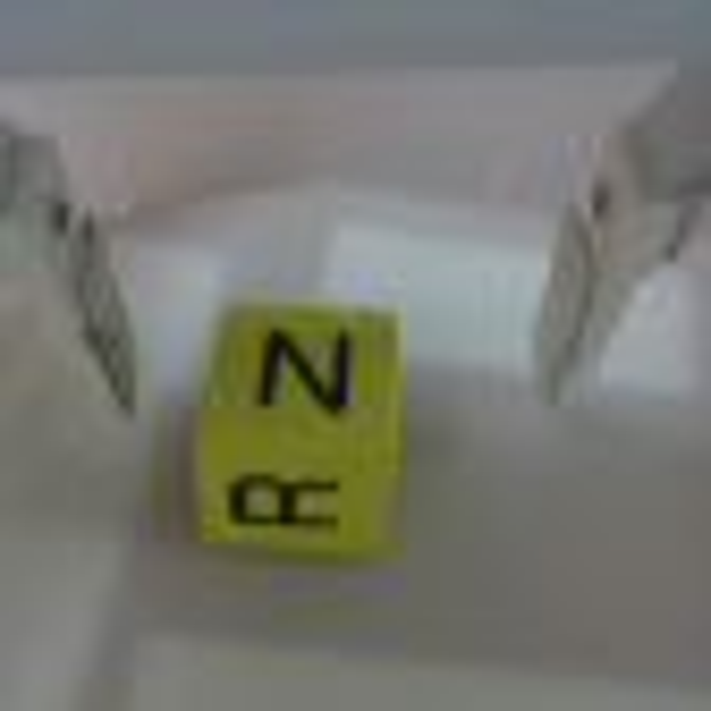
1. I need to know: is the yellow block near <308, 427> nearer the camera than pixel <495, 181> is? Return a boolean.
true
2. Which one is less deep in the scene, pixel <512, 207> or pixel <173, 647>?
pixel <173, 647>
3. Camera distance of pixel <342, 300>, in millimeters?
roughly 224 mm
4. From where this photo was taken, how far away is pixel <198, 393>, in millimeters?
roughly 199 mm
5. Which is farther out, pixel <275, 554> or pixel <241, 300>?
pixel <241, 300>
